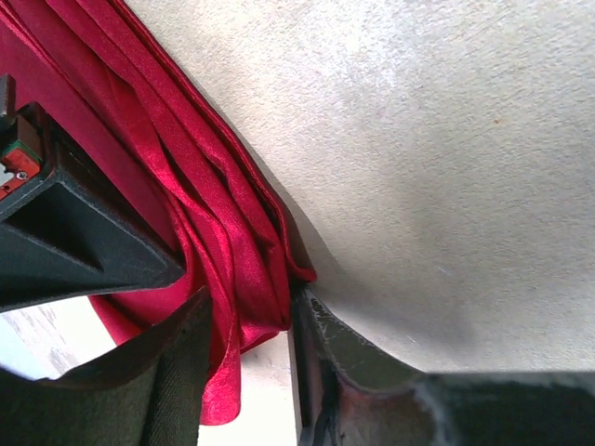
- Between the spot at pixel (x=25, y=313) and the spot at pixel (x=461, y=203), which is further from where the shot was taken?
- the spot at pixel (x=25, y=313)
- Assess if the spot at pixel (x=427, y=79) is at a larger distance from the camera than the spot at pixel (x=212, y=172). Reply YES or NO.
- NO
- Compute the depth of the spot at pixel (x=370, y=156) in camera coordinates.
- about 11.2 centimeters
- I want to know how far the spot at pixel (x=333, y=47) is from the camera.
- about 10.3 centimeters
